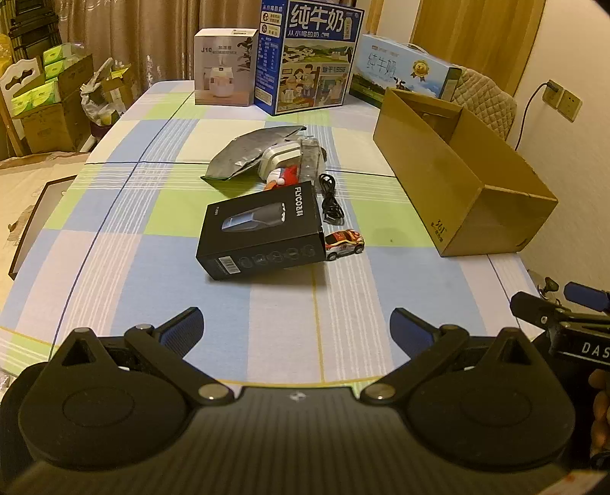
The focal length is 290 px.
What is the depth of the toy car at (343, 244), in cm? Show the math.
Real size ≈ 3.3 cm
Edge pixels: (340, 230), (347, 256)
Apparent size = √((347 - 340)² + (256 - 230)²) = 27 px
Distance from the camera = focal length × real size / apparent size = 290 × 3.3 / 27 = 35.4 cm
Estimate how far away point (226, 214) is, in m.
0.306
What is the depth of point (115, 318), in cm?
25.6
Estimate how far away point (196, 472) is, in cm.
3.5
